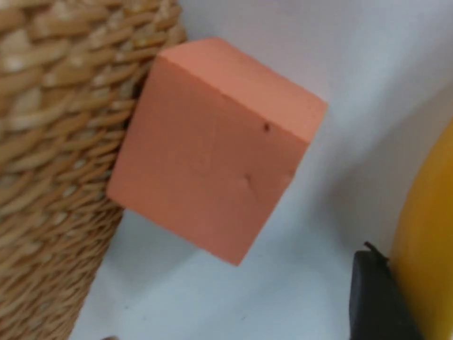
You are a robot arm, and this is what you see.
Find an orange foam cube and give the pixel. Answer: (207, 156)
